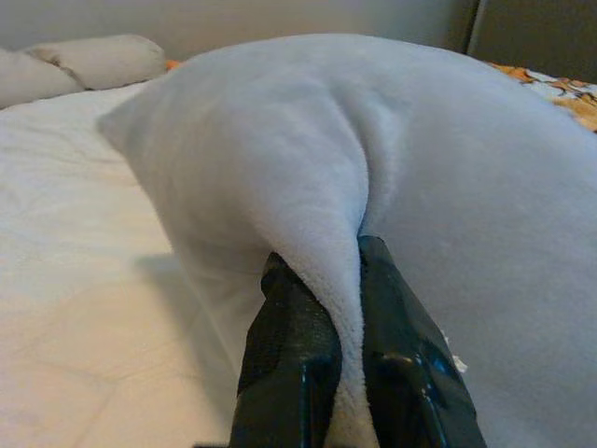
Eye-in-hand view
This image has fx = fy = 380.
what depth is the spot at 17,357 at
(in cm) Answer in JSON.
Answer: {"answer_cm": 30.7}
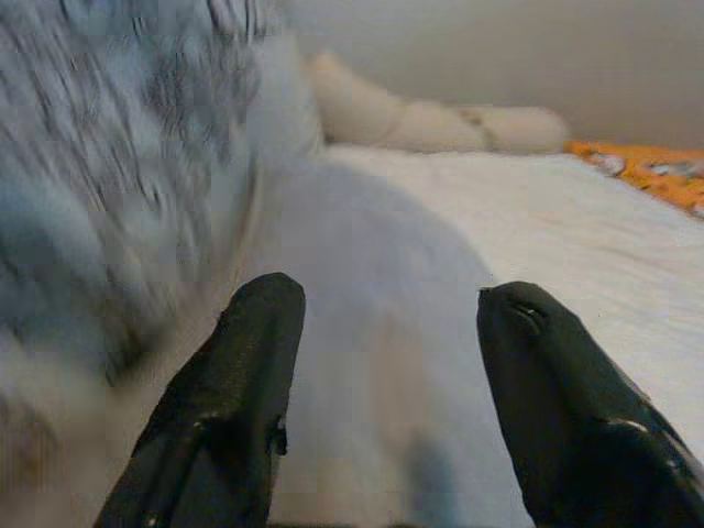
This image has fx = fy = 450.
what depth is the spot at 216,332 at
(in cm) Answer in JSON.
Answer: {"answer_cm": 7.8}
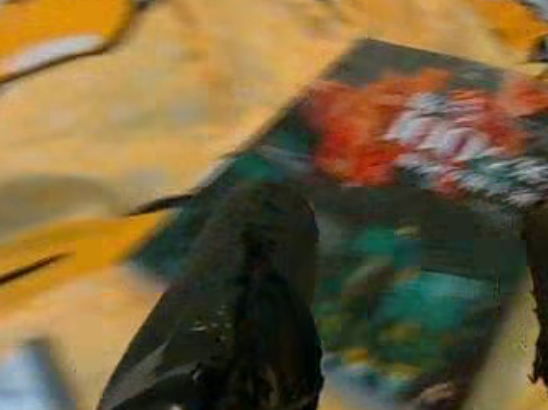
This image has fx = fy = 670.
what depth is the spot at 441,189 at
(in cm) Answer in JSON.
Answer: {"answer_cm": 28.6}
